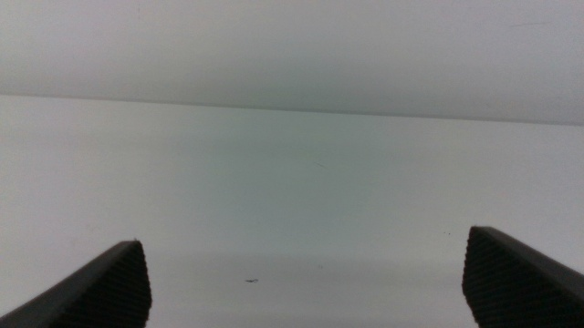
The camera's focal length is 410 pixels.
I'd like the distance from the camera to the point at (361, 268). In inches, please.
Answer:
Somewhere near 13.4 in.
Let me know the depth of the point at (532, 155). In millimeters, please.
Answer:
512 mm from the camera.
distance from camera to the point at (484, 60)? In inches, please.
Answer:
Somewhere near 23.3 in.
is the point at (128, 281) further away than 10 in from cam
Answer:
No.
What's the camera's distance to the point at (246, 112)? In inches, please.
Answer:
It's about 22.5 in away.
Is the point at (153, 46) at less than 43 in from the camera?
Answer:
Yes.
